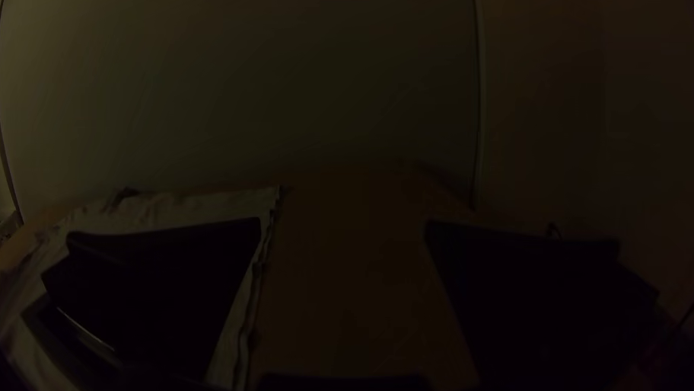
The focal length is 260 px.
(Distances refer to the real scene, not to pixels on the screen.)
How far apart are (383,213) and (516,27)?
0.666 m

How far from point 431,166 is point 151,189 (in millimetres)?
762

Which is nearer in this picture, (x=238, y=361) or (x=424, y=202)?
(x=238, y=361)

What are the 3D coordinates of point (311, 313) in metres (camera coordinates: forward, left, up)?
(0.230, 0.033, -0.113)

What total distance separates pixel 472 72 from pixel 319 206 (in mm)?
556

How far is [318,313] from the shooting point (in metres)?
0.230

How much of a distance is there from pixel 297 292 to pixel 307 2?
0.553 metres

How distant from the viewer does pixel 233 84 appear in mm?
496

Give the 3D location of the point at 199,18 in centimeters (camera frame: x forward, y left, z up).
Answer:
(41.3, 33.2, 38.0)

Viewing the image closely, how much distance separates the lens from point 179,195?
482 millimetres

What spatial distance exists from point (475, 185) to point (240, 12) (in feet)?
2.633

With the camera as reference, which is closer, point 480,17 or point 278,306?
point 278,306

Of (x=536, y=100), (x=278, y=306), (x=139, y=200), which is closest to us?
(x=278, y=306)

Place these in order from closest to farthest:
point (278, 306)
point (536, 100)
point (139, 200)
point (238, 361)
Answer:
point (238, 361) < point (278, 306) < point (139, 200) < point (536, 100)

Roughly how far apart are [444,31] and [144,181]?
2.868ft

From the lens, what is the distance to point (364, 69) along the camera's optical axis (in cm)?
54.2

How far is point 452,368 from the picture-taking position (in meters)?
0.161

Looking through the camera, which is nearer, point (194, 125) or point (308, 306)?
point (308, 306)

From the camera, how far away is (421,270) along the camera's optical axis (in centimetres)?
26.8

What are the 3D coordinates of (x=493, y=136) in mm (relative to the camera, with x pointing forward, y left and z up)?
(668, -431, 161)

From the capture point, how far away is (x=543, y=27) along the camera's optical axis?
494 mm

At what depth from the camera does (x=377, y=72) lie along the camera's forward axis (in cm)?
55.0

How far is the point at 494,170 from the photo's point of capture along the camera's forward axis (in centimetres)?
71.7
